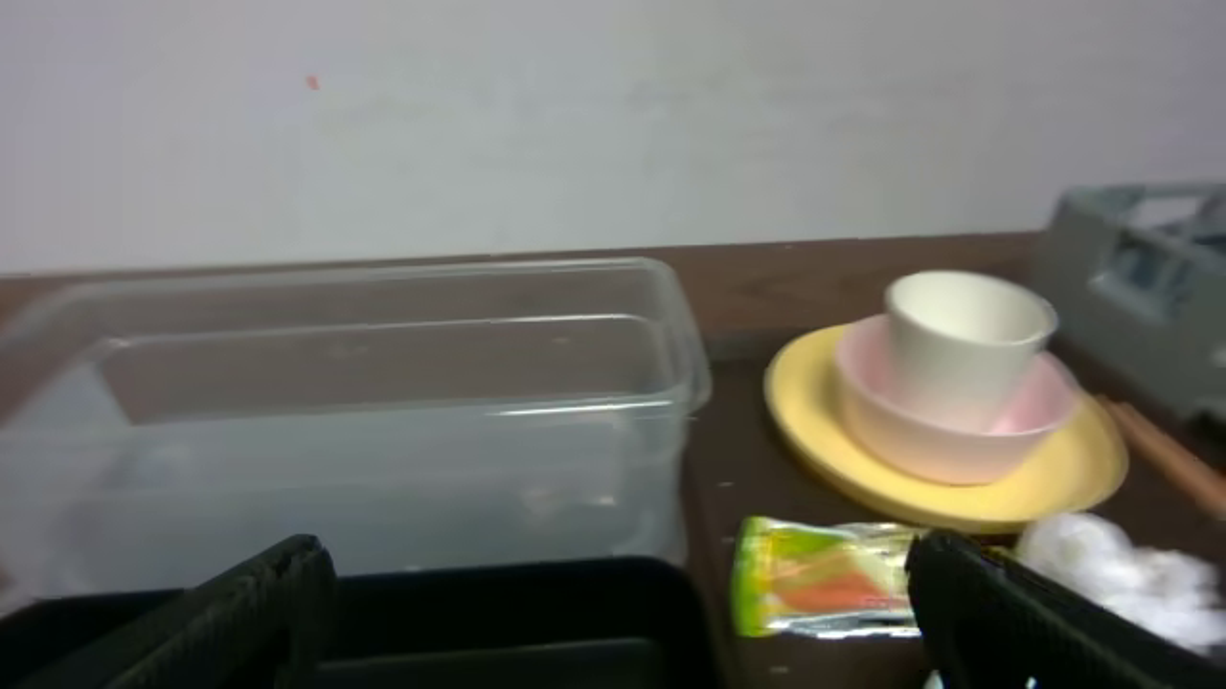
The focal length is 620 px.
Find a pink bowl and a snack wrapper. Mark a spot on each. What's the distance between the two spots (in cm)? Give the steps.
Pink bowl: at (964, 458), depth ≈ 30.6 cm
Snack wrapper: at (818, 577), depth ≈ 27.3 cm
Difference across the image ≈ 9.5 cm
Depth difference = 30.6 − 27.3 = 3.3 cm
Distance = √(difference across the image² + depth difference²) = √(9.5² + 3.3²) = 10.1 cm
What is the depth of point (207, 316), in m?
0.334
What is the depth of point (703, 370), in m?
0.250
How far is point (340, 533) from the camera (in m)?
0.264
